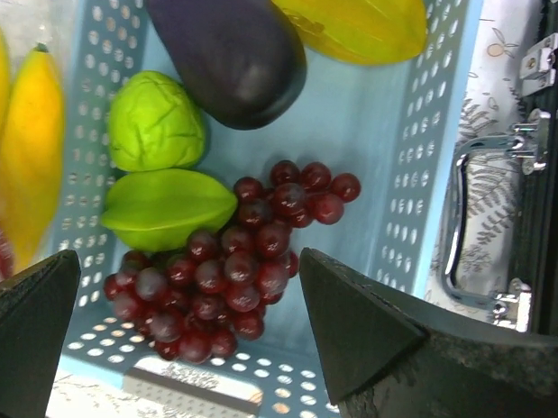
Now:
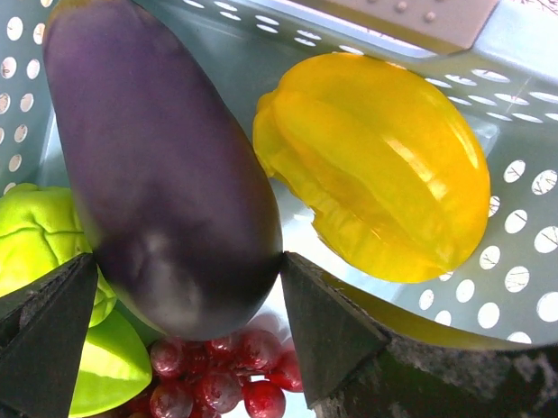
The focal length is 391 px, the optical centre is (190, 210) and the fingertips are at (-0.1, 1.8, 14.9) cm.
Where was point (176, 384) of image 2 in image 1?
[257, 198]
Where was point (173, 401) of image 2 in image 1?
[258, 207]
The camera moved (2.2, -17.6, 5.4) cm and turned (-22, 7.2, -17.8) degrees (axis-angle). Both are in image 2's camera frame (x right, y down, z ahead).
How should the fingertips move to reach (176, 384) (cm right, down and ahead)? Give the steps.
In image 1: (257, 198)
Lens distortion: small
With the camera's turn undone = (257, 198) rotated by (22, -7.2, 17.8) degrees = (236, 57)
Disparity in y = 57 - 384 = -327 px
Pixels from centre = 57 - 210 = -153 px
Depth = (focal length * move down - pixels from centre * move ahead) / disparity = (391 * (-17.6) - (-153) * 5.4) / (-327) = (-6881.6 - (-826.2)) / (-327) = -6055.4 / (-327) = 18.5 cm
Right of the camera = (x - centre x) * depth / focal length = (176 - 190) * 18.5 / 391 = -0.7 cm
Down from the camera = (y - centre y) * depth / focal length = (384 - 210) * 18.5 / 391 = 8.2 cm
From the fingertips = (right, down, depth) - fingertips = (-0.7, 8.2, 18.5) - (-0.1, 1.8, 14.9) = (-0.6, 6.4, 3.6) cm
Between the fingers? no
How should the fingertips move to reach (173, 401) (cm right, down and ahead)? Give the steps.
In image 1: (258, 207)
Lens distortion: small
With the camera's turn undone = (258, 207) rotated by (22, -7.2, 17.8) degrees = (233, 67)
Disparity in y = 67 - 401 = -334 px
Pixels from centre = 67 - 210 = -143 px
Depth = (focal length * move down - pixels from centre * move ahead) / disparity = (391 * (-17.6) - (-143) * 5.4) / (-334) = (-6881.6 - (-772.2)) / (-334) = -6109.4 / (-334) = 18.3 cm
Right of the camera = (x - centre x) * depth / focal length = (173 - 190) * 18.3 / 391 = -0.8 cm
Down from the camera = (y - centre y) * depth / focal length = (401 - 210) * 18.3 / 391 = 8.9 cm
From the fingertips = (right, down, depth) - fingertips = (-0.8, 8.9, 18.3) - (-0.1, 1.8, 14.9) = (-0.7, 7.1, 3.4) cm
Between the fingers? no
